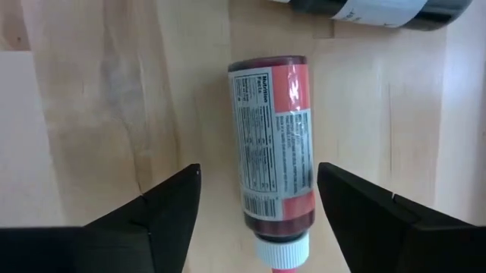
Horizontal move in the image needed to bring the white cap at [284, 255] to the printed label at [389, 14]: right.
the on-screen vertical direction for getting the white cap at [284, 255] to the printed label is up
